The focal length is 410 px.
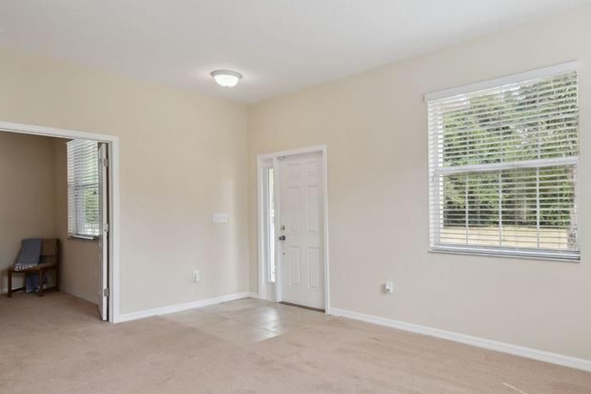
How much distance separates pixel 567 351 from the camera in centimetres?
290

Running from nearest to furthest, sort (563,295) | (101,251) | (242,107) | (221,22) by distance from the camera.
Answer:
(563,295)
(221,22)
(101,251)
(242,107)

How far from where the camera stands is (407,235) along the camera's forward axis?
4012mm

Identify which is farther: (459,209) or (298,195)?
(298,195)

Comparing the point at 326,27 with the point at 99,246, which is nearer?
the point at 326,27

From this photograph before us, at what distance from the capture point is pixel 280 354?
351 centimetres

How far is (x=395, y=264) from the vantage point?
4.13 meters

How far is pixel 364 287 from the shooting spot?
442 cm

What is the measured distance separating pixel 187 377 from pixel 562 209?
3157 mm

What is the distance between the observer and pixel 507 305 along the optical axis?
325 centimetres

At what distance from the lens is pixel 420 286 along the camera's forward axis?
3.89 m

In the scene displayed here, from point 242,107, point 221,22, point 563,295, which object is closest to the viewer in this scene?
point 563,295

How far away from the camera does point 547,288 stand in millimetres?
3022

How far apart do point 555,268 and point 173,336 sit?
3.55 m

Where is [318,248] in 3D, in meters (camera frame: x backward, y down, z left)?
(-5.09, 0.64, -0.31)

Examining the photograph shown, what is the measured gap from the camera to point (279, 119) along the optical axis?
5.57 m

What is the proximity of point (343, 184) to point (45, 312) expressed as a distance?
4067 mm

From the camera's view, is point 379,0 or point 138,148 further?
point 138,148

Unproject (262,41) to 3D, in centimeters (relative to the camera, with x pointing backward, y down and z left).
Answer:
(-383, -140, 28)

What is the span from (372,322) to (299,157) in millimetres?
2291

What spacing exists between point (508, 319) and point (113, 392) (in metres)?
3.08

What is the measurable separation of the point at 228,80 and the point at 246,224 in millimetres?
2155

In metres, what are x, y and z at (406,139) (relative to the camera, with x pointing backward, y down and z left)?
(-4.07, -0.58, -1.14)
